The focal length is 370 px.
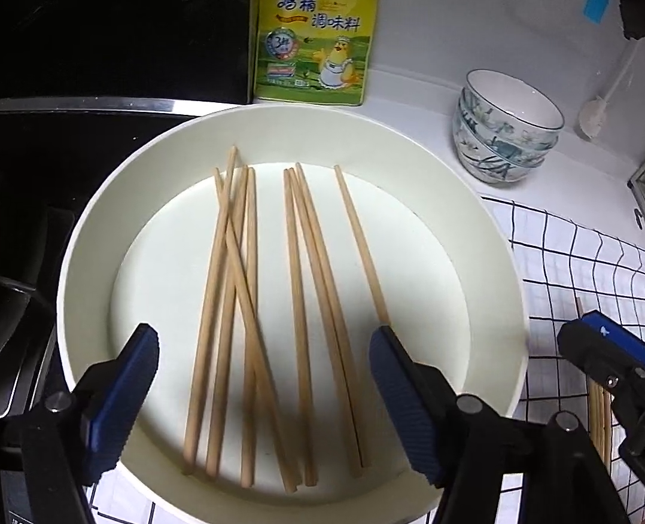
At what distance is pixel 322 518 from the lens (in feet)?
0.54

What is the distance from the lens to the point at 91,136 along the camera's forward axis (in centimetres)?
31.8

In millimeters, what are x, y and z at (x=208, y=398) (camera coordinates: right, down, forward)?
(-68, 85, 208)

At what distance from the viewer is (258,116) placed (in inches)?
10.34

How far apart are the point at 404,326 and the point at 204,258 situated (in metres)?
0.15

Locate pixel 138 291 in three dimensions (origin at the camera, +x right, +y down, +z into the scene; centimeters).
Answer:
(-12.5, 2.2, 23.0)

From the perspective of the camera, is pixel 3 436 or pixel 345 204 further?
pixel 345 204

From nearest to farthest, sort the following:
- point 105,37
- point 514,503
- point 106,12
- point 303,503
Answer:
point 303,503, point 514,503, point 106,12, point 105,37

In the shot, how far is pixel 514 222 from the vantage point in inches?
13.56

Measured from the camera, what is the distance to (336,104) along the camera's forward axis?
40.0cm

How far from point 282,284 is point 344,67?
25.9 centimetres

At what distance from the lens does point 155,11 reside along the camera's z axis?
255 millimetres

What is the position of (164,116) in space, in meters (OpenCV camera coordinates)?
(-0.168, -0.157, 0.346)

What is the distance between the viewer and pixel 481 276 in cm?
26.2

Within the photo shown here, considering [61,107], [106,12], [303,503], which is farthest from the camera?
[61,107]

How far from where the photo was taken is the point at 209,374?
0.705 ft

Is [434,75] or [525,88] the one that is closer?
[525,88]

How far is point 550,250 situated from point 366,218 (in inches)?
8.97

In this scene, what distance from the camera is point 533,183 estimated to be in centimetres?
41.3

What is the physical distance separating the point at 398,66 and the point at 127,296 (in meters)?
0.39

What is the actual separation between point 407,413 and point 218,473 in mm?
153

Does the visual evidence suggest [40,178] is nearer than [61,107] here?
Yes

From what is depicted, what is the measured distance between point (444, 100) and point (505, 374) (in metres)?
0.35
